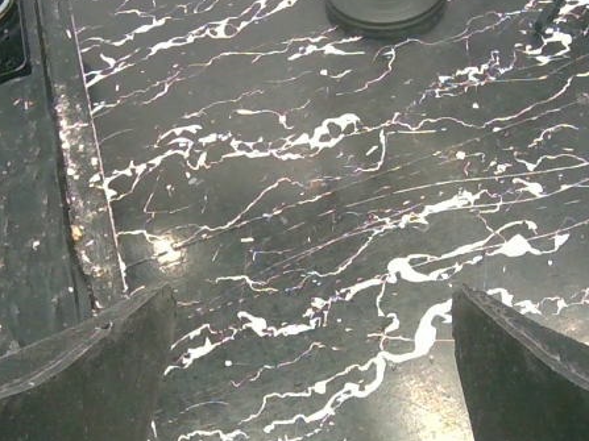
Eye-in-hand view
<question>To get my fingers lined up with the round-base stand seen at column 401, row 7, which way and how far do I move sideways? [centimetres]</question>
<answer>7.4 cm to the right, roughly.</answer>
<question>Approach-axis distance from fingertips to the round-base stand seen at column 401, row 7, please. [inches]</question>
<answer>13.7 in ahead.</answer>
